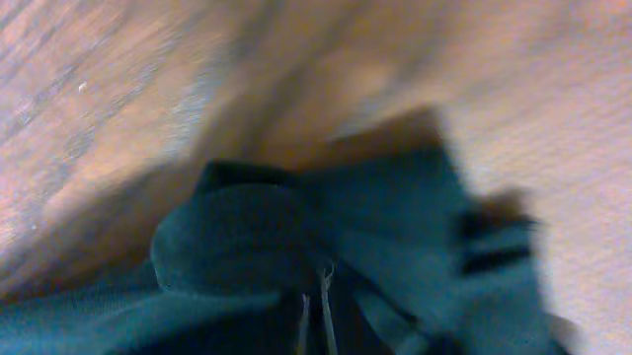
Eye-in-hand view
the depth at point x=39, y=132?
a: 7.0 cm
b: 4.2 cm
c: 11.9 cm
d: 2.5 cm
c
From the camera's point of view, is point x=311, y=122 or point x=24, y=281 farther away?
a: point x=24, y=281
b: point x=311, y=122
a
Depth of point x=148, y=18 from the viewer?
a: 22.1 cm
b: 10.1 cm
b
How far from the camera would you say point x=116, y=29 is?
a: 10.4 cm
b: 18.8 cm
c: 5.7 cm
a
